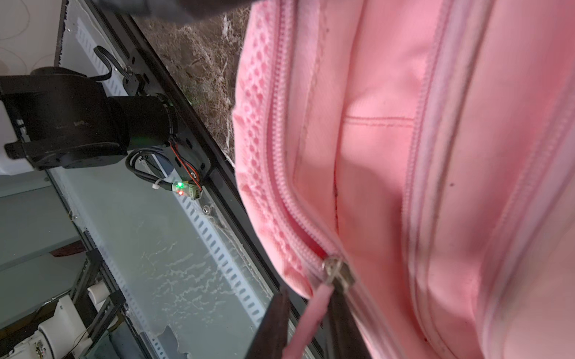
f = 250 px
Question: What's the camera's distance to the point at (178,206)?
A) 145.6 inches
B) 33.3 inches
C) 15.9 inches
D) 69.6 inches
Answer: C

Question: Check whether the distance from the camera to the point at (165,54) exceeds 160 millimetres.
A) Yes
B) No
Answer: A

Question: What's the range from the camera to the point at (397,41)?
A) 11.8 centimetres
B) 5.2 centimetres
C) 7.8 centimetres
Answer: C

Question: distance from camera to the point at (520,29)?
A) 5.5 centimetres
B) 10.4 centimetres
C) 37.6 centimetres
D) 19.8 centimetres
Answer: A

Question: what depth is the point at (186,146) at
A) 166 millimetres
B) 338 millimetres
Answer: B

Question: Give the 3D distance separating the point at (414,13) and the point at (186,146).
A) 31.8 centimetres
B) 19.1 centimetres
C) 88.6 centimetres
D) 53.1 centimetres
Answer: A

